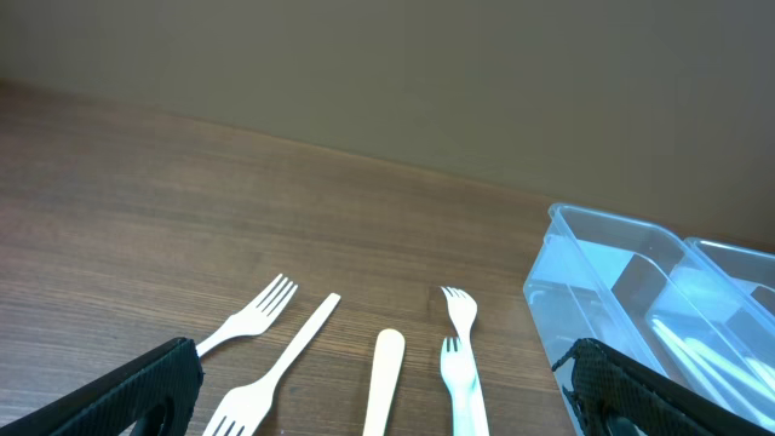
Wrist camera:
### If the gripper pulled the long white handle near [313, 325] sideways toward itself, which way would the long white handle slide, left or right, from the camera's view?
right

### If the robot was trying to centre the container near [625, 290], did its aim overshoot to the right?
no

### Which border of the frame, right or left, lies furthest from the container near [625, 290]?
left

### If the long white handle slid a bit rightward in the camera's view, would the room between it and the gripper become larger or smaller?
smaller

